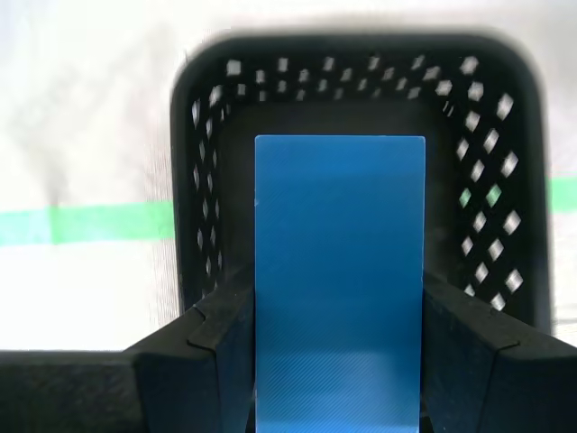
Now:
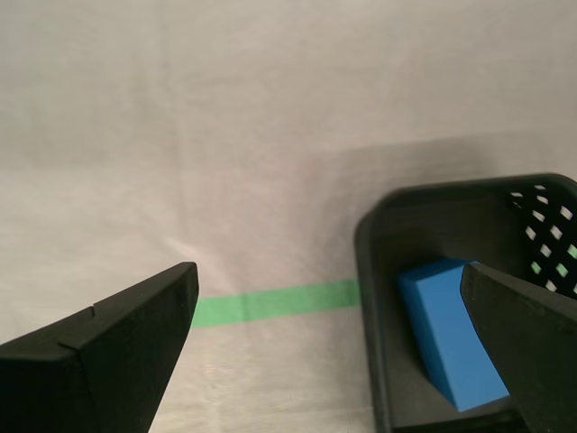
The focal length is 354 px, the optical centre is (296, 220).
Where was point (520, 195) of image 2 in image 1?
[448, 87]
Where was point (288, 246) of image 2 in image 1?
[123, 146]
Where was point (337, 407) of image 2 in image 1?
hidden
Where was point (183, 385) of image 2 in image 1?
out of view
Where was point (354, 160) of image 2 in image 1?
[225, 33]
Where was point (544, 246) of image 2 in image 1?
[476, 165]
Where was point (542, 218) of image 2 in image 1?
[476, 125]
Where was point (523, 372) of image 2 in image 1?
on the gripper
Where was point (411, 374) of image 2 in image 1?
hidden
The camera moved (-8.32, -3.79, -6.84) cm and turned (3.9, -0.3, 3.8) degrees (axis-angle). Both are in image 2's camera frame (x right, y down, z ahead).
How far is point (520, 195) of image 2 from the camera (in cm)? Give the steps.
In image 1: (448, 87)
Lens distortion: small
Without the rotation = (448, 87) rotated by (-3.9, 0.3, -3.8) degrees = (438, 104)
Disparity in y = 104 - 195 = -91 px
Pixels from centre = 104 - 220 = -116 px
Depth = (focal length × move down - pixels from centre × move ahead) / disparity = (354 × (-3.79) - (-116) × (-6.84)) / (-91) = (-1341.66 - 793.44) / (-91) = -2135.1 / (-91) = 23.5 cm
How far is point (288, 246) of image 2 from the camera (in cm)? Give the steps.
In image 1: (123, 146)
Lens distortion: small
Without the rotation = (123, 146) rotated by (-3.9, 0.3, -3.8) degrees = (123, 182)
Disparity in x = 123 - 288 = -165 px
Pixels from centre = 123 - 296 = -173 px
Depth = (focal length × move right - pixels from centre × move ahead) / disparity = (354 × (-8.32) - (-173) × (-6.84)) / (-165) = (-2945.28 - 1183.32) / (-165) = -4128.6 / (-165) = 25.0 cm
